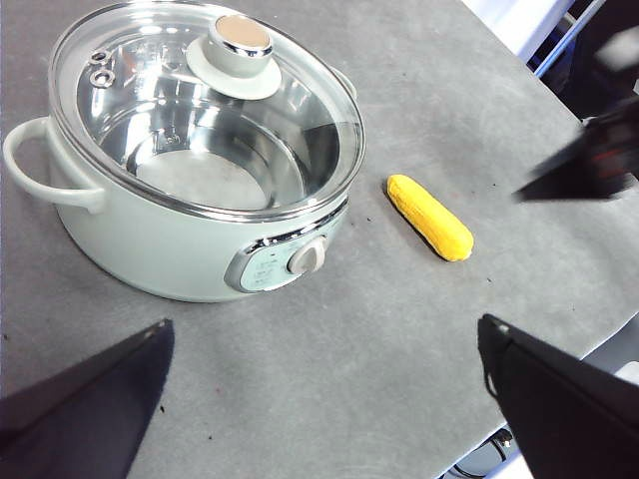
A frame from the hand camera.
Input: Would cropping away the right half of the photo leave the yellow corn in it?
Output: No
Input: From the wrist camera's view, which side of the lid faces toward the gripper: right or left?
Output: Right
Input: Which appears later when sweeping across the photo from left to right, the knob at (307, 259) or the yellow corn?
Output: The yellow corn
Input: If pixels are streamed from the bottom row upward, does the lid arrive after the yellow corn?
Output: Yes
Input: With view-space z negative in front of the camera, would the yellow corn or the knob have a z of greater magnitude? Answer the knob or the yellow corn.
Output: The yellow corn
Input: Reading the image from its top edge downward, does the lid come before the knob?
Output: Yes
